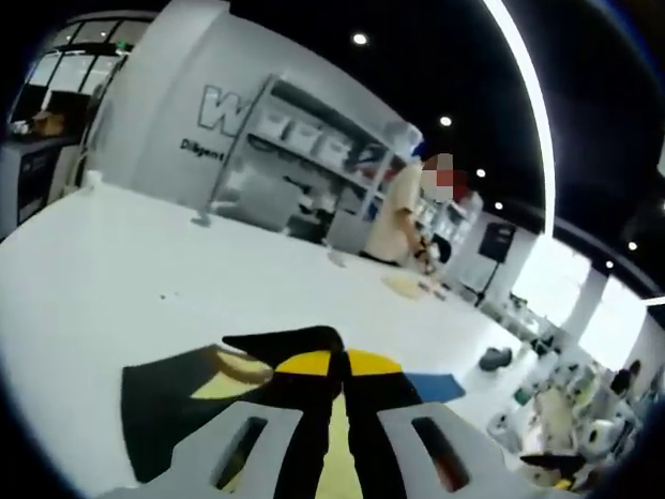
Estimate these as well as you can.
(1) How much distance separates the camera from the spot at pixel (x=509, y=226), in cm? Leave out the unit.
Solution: 151
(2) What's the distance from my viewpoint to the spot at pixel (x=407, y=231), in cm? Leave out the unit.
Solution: 131
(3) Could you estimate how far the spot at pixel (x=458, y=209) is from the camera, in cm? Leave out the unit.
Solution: 370
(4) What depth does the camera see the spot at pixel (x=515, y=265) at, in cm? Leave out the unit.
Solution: 397
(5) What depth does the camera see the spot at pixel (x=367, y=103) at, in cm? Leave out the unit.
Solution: 267
